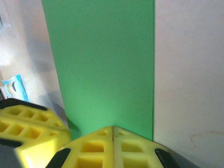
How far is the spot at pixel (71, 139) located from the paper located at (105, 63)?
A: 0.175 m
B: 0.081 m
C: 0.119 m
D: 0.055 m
B

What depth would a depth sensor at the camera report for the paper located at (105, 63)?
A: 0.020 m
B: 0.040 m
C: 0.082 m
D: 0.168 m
C

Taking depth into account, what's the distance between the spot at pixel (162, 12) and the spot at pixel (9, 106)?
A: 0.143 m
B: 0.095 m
A

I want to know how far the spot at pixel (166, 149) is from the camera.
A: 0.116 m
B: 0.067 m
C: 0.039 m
B

